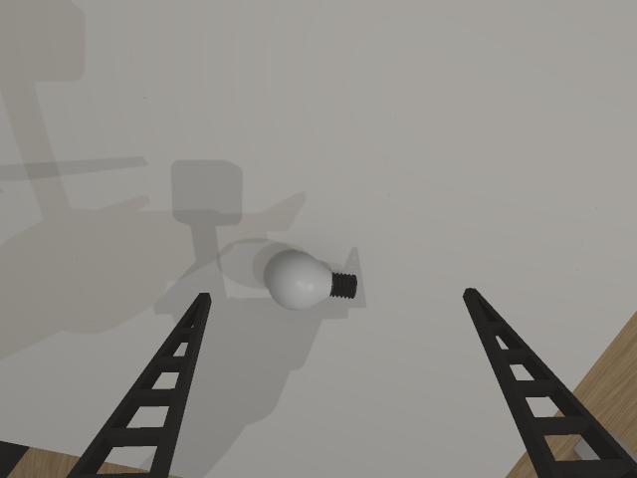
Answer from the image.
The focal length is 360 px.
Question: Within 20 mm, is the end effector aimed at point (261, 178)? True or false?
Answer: false

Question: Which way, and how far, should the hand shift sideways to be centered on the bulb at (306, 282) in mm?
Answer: left: 13 mm

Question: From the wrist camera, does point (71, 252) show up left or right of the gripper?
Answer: left

